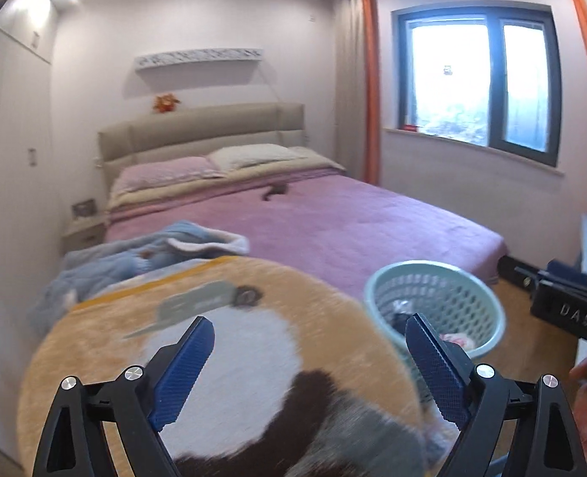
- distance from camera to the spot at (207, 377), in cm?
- approximately 26.8cm
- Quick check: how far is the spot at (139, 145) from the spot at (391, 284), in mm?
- approximately 2065mm
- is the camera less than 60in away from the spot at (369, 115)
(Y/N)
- N
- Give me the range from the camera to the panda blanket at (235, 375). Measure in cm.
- approximately 27.3cm
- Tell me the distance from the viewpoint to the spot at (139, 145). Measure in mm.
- approximately 1721mm
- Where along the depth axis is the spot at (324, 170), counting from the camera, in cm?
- approximately 199.1cm
